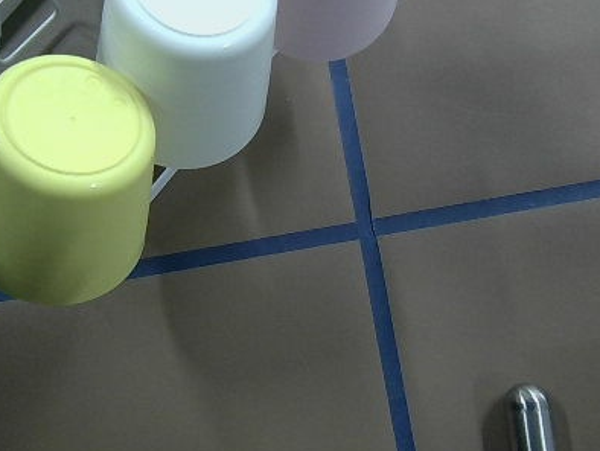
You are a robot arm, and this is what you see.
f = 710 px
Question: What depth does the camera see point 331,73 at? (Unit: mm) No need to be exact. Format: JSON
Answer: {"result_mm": 397}

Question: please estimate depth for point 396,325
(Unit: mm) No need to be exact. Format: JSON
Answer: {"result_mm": 383}

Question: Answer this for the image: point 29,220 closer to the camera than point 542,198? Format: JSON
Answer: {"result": true}

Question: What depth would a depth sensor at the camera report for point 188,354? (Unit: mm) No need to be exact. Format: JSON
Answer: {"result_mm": 382}

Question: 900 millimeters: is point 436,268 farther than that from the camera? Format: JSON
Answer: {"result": false}

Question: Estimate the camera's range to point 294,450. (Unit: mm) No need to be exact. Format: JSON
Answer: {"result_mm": 377}

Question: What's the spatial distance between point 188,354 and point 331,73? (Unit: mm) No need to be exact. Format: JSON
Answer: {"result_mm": 173}

